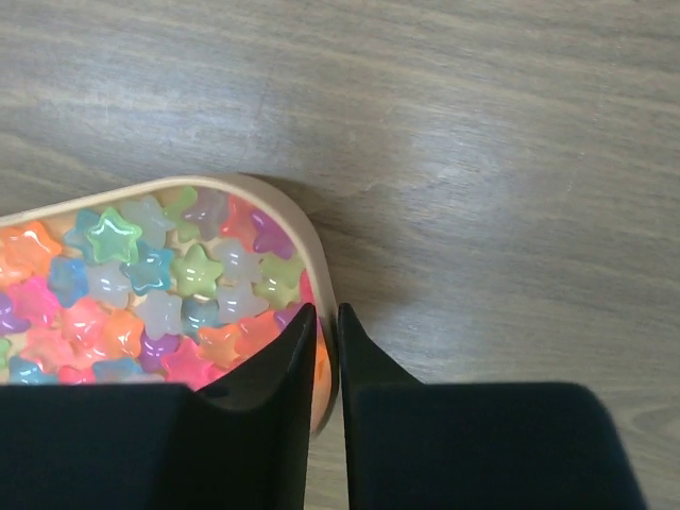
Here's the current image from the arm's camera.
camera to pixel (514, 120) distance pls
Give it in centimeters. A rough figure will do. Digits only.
15
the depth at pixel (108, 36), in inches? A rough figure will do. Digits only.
6
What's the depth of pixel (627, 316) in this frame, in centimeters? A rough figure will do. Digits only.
17
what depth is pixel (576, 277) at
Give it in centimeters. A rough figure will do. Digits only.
17
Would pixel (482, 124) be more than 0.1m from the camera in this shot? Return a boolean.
True
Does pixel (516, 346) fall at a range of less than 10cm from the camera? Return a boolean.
False
